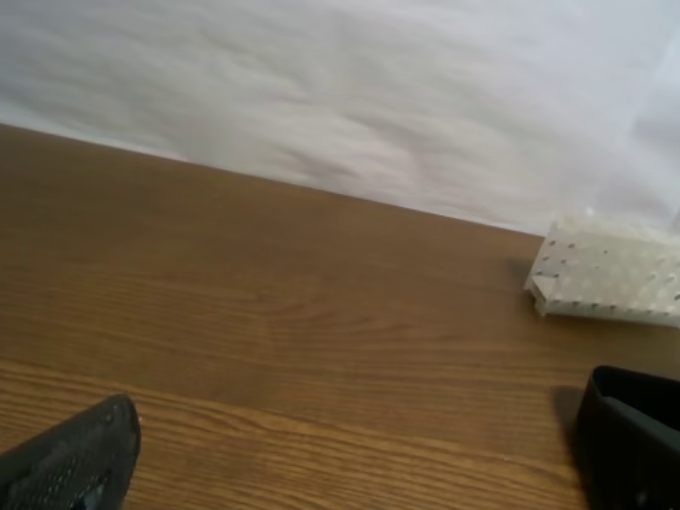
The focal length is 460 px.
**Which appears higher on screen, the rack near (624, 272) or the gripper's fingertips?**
The rack near (624, 272).

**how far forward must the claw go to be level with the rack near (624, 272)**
343 millimeters.

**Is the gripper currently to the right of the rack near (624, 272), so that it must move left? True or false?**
False.

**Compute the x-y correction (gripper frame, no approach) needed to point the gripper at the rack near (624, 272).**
241 millimeters to the right, 143 millimeters down.

